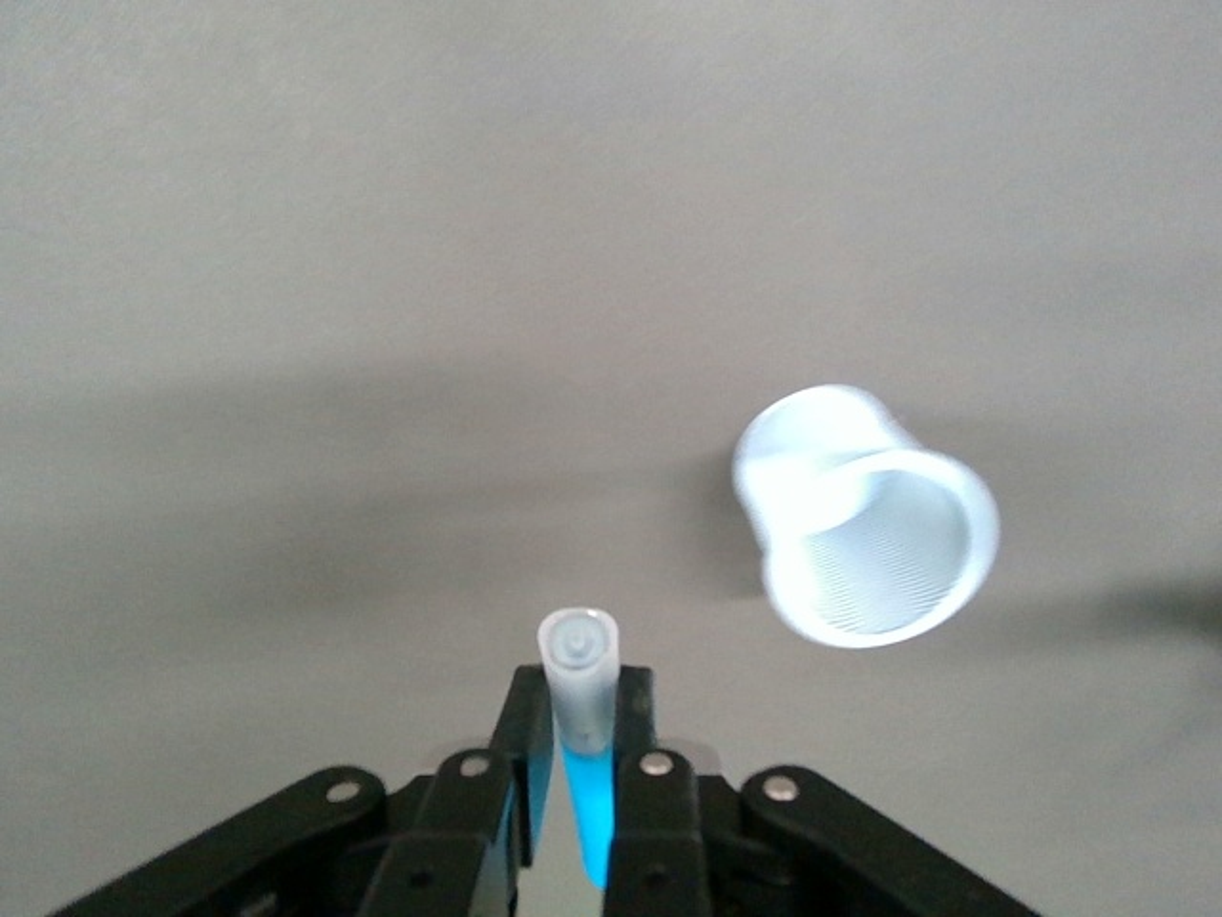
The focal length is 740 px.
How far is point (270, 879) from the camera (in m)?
0.095
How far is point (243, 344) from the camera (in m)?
0.344
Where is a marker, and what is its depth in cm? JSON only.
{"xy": [583, 711], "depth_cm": 14.9}
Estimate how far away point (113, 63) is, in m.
0.298
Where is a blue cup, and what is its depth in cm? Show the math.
Pixel: (869, 520)
Opposite edges: (832, 385), (908, 639)
Size in pixels = √((908 - 832)² + (639 - 385)²) = 265 px
True size ≈ 12.8 cm
Distance from the camera = focal length · true size / size in pixels = 740 · 12.8 / 265 = 35.7 cm
